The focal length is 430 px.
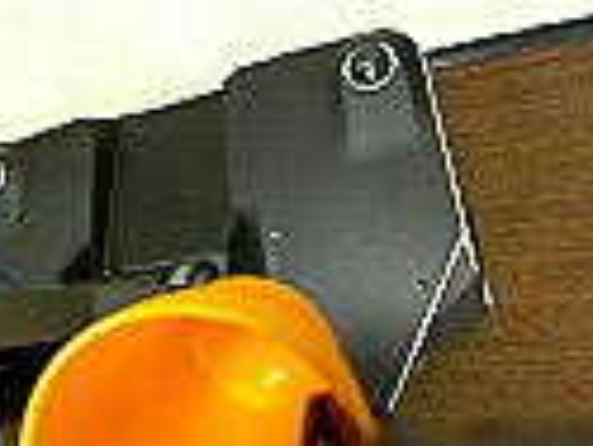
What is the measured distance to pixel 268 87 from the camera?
0.495 m

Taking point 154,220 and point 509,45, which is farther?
point 509,45

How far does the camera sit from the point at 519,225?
0.642 m

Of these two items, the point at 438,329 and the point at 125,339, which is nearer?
the point at 125,339

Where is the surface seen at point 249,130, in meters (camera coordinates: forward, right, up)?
(0.487, -0.054, 0.106)

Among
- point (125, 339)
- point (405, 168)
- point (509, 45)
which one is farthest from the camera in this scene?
point (509, 45)

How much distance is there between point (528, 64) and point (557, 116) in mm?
98

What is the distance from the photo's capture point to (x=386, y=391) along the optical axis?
374mm

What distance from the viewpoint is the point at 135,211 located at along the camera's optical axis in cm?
54.8

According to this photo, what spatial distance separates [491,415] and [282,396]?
1.967 ft

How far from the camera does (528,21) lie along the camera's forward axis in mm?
686

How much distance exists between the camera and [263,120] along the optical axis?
0.485 meters

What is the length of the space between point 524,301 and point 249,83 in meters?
0.492

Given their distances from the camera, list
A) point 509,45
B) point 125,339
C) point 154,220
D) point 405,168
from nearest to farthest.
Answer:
point 125,339, point 405,168, point 154,220, point 509,45

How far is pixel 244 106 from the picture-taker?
0.497m

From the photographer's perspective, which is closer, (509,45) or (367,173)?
(367,173)

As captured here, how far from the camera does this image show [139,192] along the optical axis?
55.5 centimetres

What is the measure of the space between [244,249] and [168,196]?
0.161m

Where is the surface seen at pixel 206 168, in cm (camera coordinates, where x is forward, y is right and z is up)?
(53.0, -11.3, 6.8)

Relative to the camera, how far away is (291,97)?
1.586 ft

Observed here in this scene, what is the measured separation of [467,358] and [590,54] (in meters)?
0.490

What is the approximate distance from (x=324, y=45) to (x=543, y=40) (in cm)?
41.6

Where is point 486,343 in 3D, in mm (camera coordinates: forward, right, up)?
(645, 278, -178)
